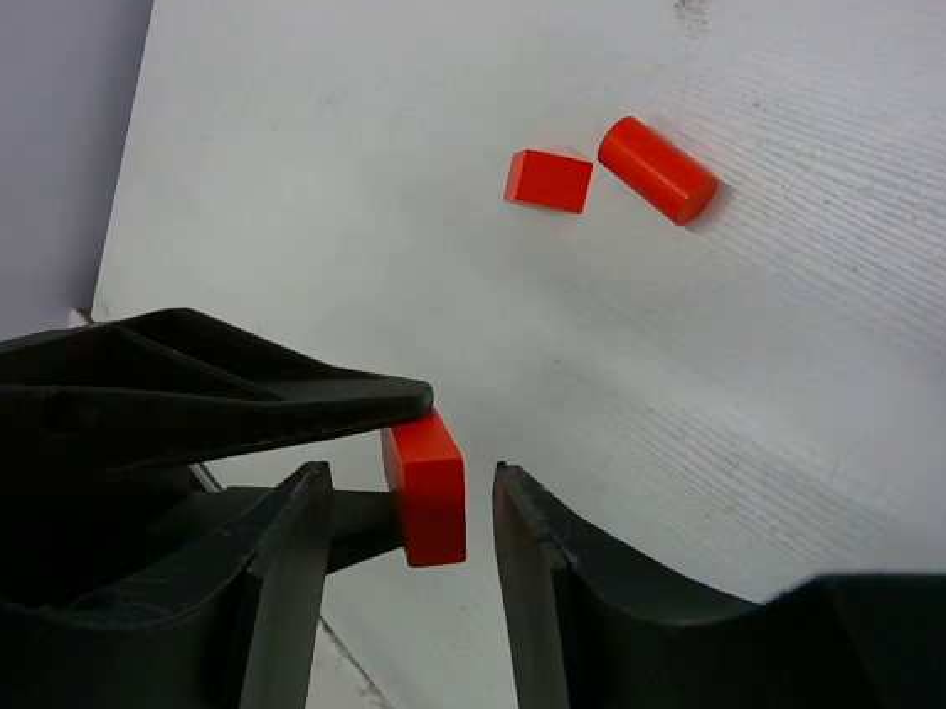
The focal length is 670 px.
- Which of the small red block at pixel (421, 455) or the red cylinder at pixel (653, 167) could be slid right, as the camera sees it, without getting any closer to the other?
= the red cylinder
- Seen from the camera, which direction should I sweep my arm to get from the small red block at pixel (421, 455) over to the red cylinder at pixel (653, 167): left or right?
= right
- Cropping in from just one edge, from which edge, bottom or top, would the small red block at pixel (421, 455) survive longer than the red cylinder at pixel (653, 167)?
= top
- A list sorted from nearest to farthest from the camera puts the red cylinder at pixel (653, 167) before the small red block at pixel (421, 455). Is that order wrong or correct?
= wrong
